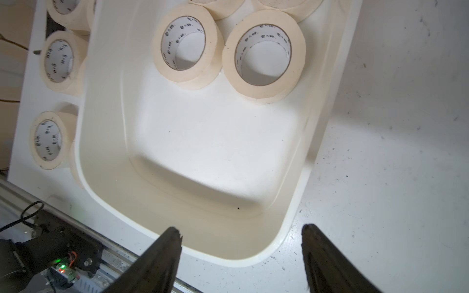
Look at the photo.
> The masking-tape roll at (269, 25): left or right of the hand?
Right
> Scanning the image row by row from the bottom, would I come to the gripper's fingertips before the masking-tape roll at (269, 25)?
Yes
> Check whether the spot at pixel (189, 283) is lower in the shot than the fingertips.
Yes
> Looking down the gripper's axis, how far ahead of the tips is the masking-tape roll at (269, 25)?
About 21.2 cm
